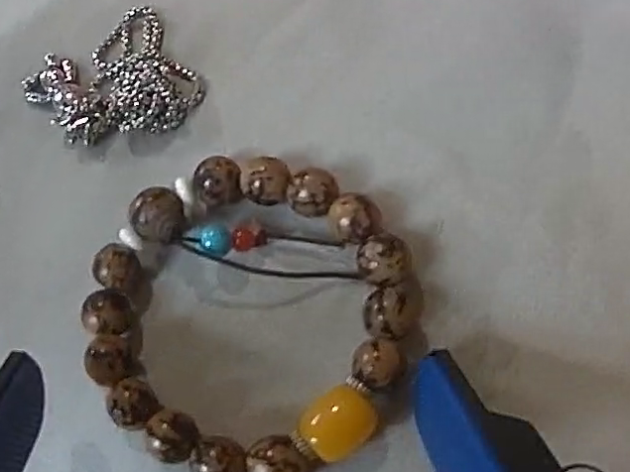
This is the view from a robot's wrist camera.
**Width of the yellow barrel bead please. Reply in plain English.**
It's about 1.6 centimeters across.

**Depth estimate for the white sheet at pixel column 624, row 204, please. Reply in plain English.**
About 12.4 centimeters from the camera.

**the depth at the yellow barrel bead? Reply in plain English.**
Its depth is about 11.1 centimeters.

